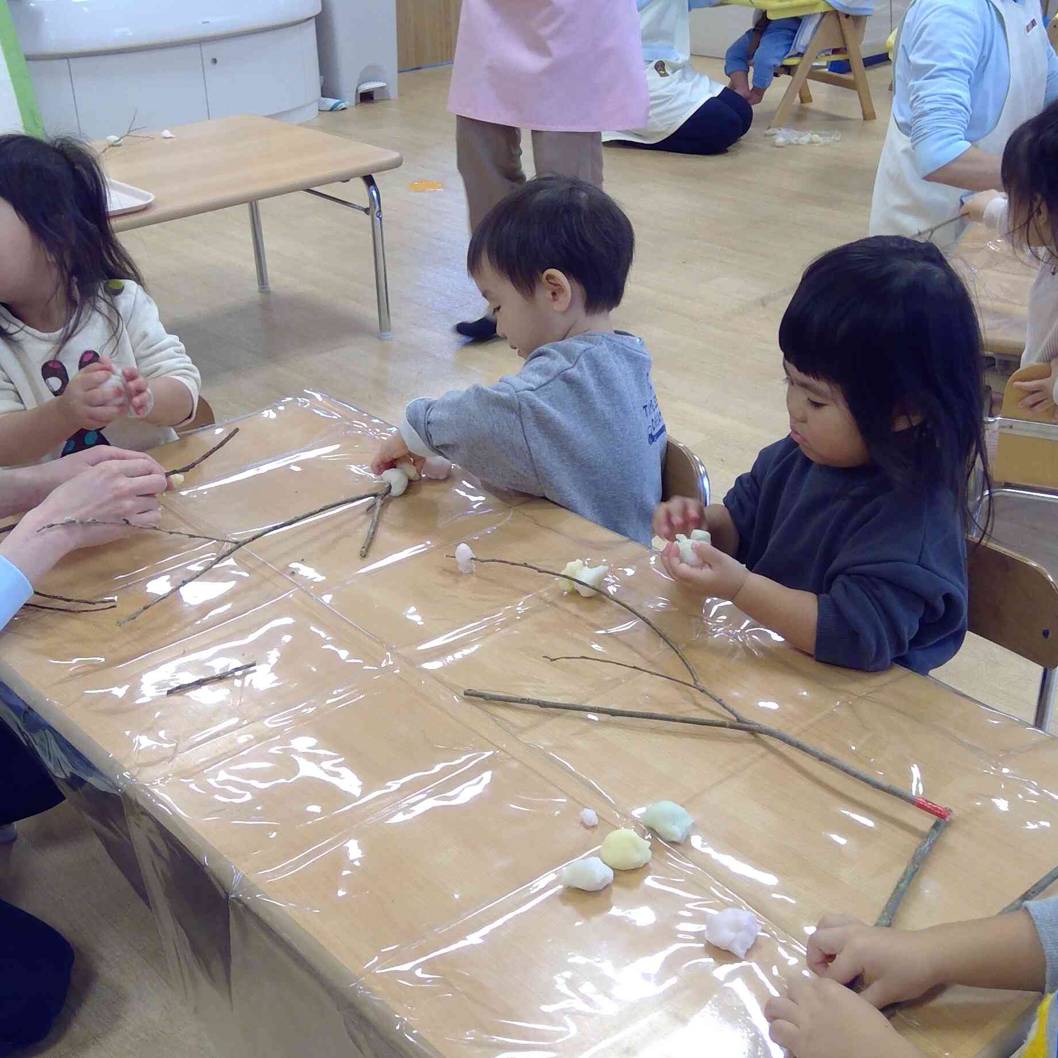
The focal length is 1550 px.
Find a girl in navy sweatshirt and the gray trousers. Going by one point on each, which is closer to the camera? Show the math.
Girl in navy sweatshirt: at (857, 469), depth ~ 142.7 cm
Gray trousers: at (505, 161), depth ~ 320.5 cm
Comparison: 142.7 < 320.5
Closer: girl in navy sweatshirt
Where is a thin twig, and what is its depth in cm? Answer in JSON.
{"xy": [727, 725], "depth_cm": 120.6}
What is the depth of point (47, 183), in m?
1.763
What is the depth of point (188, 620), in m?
1.357
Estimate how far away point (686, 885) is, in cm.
106.2
